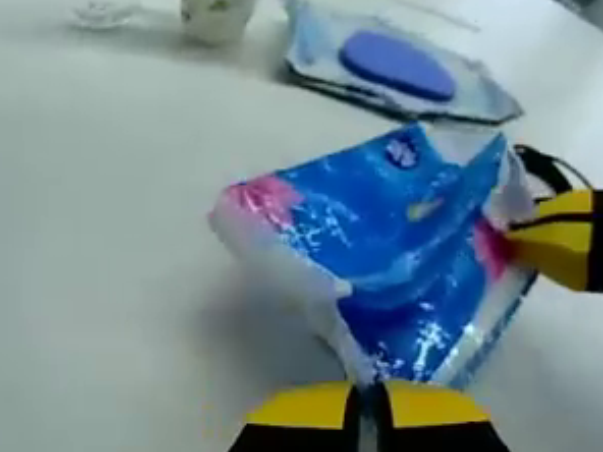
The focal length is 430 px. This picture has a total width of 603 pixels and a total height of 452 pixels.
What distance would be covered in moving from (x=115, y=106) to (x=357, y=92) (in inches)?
6.54

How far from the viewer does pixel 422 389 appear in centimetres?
10.4

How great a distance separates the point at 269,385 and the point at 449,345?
73 millimetres

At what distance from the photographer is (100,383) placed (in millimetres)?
147

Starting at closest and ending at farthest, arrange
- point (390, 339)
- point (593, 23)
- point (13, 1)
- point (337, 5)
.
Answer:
1. point (390, 339)
2. point (13, 1)
3. point (337, 5)
4. point (593, 23)

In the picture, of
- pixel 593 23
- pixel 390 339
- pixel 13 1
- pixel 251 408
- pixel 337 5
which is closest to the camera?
pixel 390 339

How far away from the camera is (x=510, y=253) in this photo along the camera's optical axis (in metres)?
0.189

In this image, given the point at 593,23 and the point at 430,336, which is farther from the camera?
the point at 593,23

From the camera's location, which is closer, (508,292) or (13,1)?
(508,292)

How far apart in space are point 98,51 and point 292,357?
9.03 inches

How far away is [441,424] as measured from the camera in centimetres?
8.2

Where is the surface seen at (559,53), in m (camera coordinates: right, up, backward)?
(0.444, 0.299, -0.614)

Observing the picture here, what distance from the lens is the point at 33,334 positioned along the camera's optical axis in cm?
14.7

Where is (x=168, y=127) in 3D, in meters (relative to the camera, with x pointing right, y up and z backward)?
(-0.077, 0.055, -0.234)

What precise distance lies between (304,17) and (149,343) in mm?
267

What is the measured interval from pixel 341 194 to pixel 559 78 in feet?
1.785

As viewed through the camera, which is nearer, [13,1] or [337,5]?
[13,1]

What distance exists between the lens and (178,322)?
0.173 metres

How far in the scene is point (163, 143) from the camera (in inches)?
8.89

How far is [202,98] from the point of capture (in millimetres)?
256

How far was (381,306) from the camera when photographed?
0.450 feet

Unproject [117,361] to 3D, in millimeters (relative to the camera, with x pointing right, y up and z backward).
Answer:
(-74, -54, -155)

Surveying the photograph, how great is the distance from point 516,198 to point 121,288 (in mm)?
186
